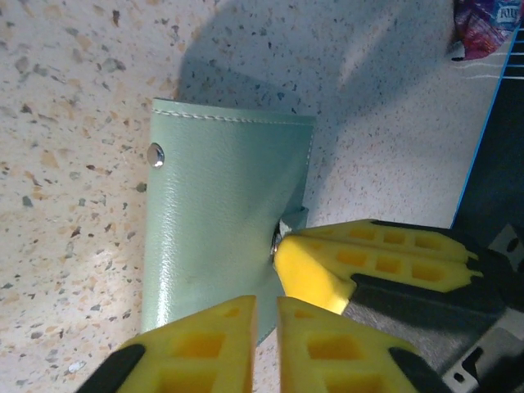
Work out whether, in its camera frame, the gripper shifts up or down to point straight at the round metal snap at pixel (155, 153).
Go up.
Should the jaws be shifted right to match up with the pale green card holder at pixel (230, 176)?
No
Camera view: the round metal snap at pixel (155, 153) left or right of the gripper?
Going by the photo, left.
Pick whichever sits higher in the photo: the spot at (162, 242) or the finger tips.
In the photo, the spot at (162, 242) appears higher than the finger tips.
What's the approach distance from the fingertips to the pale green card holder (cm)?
Around 3 cm forward.
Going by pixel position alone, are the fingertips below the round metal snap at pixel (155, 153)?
Yes.
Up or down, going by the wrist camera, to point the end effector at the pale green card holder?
In the picture, up.
